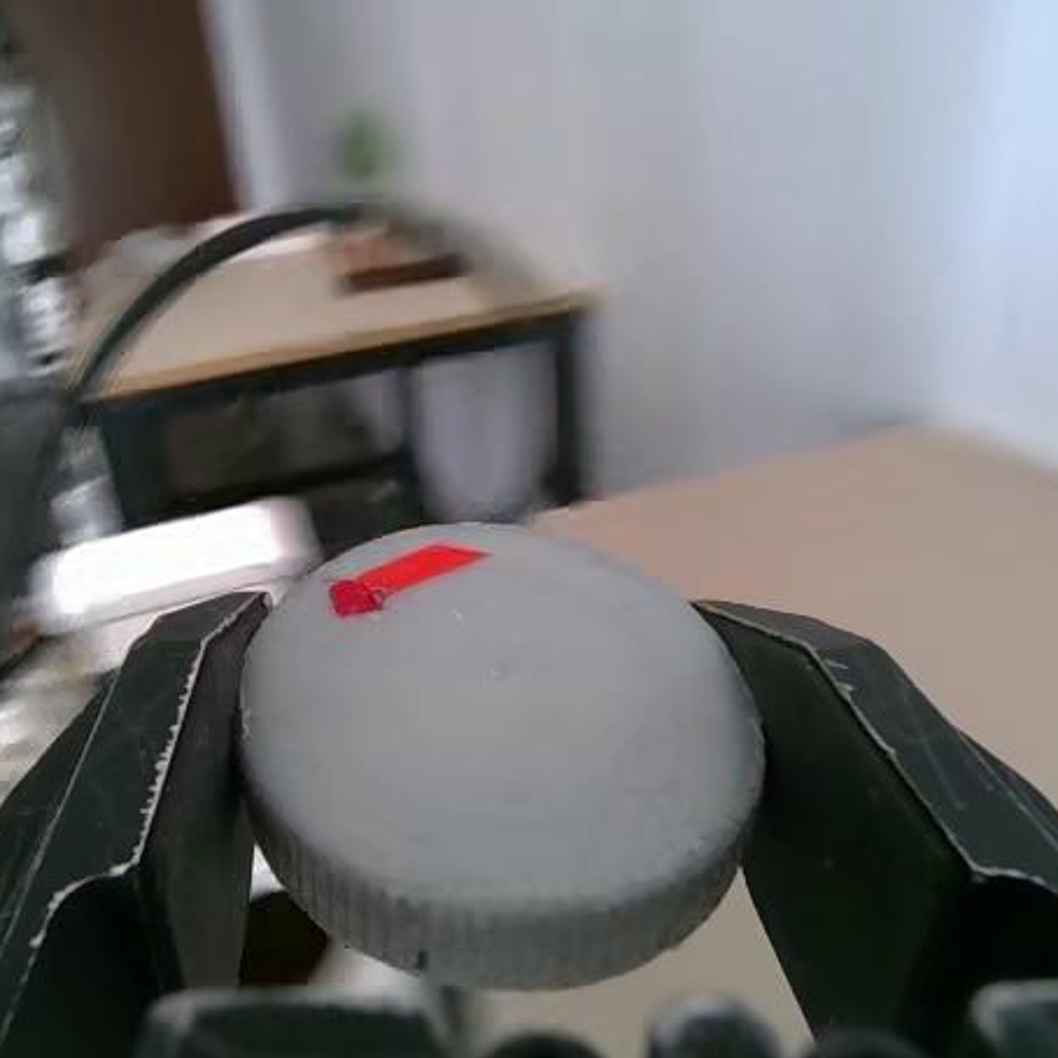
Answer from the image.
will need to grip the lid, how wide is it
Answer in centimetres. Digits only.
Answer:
5
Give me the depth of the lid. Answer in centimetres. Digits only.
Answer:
8
